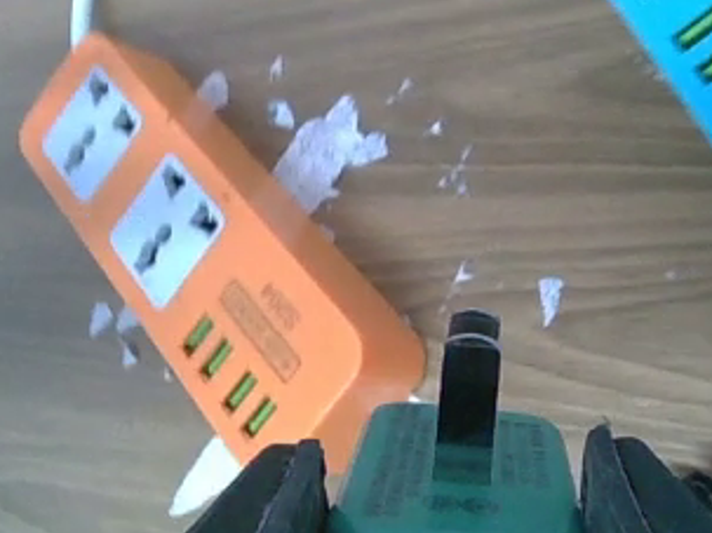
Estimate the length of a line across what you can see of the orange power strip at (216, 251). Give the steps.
True size ~ 5.5 cm
Endpoints: (141, 319), (284, 191)
Size in the image = sqrt((284 - 141)**2 + (319 - 191)**2) = 192 px
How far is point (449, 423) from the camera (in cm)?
9.9
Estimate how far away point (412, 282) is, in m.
0.258
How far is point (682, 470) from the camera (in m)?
0.212
